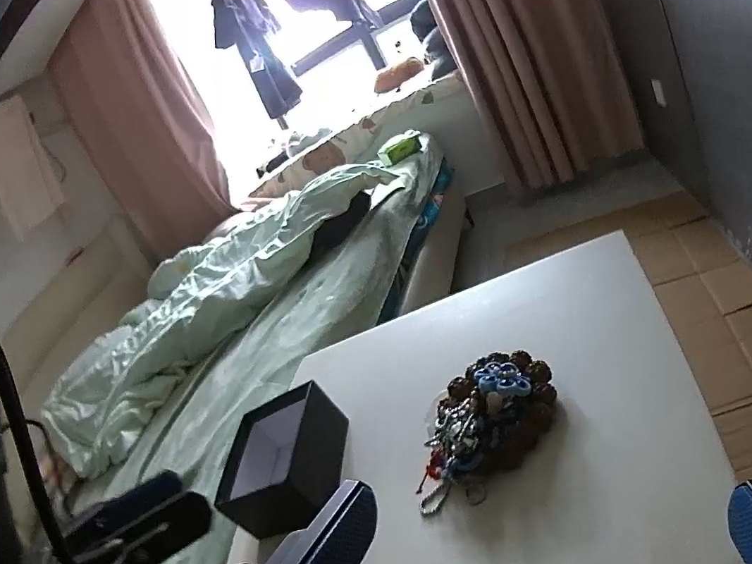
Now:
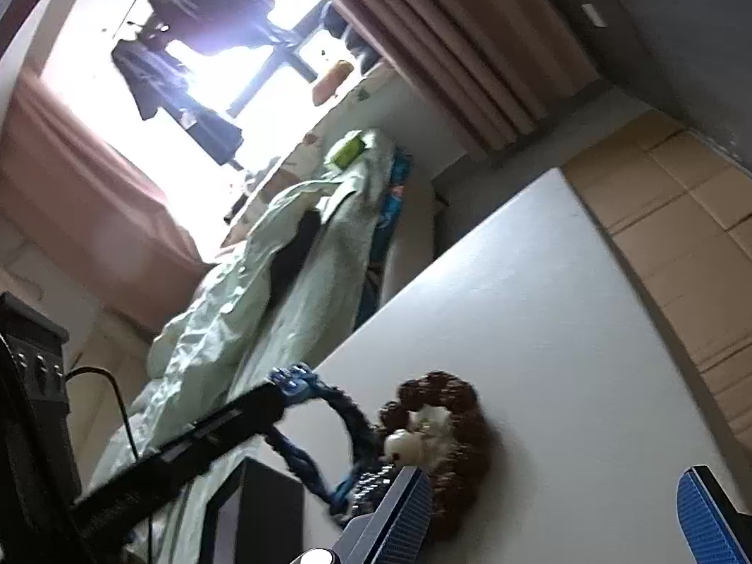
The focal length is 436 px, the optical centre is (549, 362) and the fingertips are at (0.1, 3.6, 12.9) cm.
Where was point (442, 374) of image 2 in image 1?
[526, 354]
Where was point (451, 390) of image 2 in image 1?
[536, 366]
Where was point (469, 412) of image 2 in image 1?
[548, 383]
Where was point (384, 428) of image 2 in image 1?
[470, 382]
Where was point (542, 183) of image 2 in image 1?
[611, 237]
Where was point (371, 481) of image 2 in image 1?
[459, 418]
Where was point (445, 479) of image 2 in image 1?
[522, 425]
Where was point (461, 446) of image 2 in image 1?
[540, 404]
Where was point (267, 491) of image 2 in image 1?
[322, 415]
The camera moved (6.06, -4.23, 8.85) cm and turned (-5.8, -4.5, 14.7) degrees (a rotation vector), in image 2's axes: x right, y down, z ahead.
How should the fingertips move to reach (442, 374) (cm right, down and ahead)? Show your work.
Match in image 1: (526, 354)
Lens distortion: small
With the camera's turn undone = (526, 354) rotated by (5.8, 4.5, -14.7) degrees = (553, 312)
Parallax in x = 553 - 442 = 111 px
Pixels from centre = 553 - 549 = 4 px
Depth = (focal length × move right - pixels from centre × move ahead) / parallax = (436 × 6.06 - 4 × 8.85) / 111 = (2642.16 - 35.4) / 111 = 2606.76 / 111 = 23.5 cm
Right of the camera ≈ -5.9 cm
Down from the camera ≈ 0.7 cm
From the fingertips = (right, down, depth) - fingertips = (-5.9, 0.7, 23.5) - (0.1, 3.6, 12.9) = (-6.0, -2.9, 10.6) cm
Between the fingers? no
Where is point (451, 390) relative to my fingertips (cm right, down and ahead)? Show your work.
Match in image 1: (536, 366)
Lens distortion: small
With the camera's turn undone = (536, 366) rotated by (5.8, 4.5, -14.7) degrees = (566, 321)
Parallax in x = 566 - 451 = 115 px
Pixels from centre = 566 - 549 = 17 px
Depth = (focal length × move right - pixels from centre × move ahead) / parallax = (436 × 6.06 - 17 × 8.85) / 115 = (2642.16 - 150.45) / 115 = 2491.71 / 115 = 21.7 cm
Right of the camera ≈ -5.0 cm
Down from the camera ≈ 1.5 cm
From the fingertips = (right, down, depth) - fingertips = (-5.0, 1.5, 21.7) - (0.1, 3.6, 12.9) = (-5.1, -2.1, 8.8) cm
Between the fingers? no
